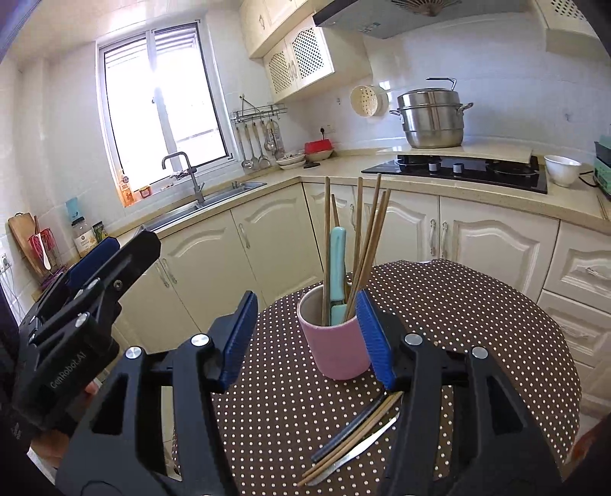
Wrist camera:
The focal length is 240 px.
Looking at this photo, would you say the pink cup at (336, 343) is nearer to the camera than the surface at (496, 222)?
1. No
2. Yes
2
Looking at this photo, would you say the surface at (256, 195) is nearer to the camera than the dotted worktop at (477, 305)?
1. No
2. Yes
1
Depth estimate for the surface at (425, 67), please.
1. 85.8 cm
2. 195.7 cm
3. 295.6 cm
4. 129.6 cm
1
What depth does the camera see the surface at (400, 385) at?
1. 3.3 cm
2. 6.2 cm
2
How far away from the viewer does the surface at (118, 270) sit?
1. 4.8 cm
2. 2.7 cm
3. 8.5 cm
3
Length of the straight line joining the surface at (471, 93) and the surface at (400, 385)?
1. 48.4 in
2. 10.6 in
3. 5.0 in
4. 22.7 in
1
